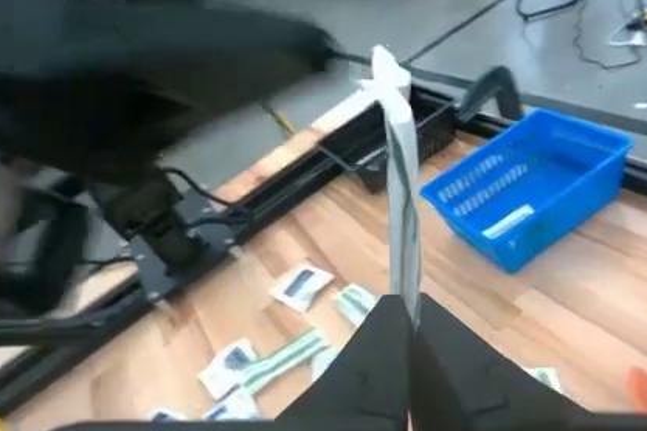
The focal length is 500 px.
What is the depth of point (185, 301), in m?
0.59
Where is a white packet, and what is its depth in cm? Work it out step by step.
Pixel: (304, 281)
Opposite edges: (285, 304), (315, 266)
Size in pixels = sqrt((315 - 285)^2 + (304 - 266)^2) = 48 px
Actual size: about 5.1 cm
Depth = focal length * actual size / size in pixels = 500 * 5.1 / 48 = 53.1 cm
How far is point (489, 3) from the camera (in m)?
3.16
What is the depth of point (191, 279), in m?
0.60
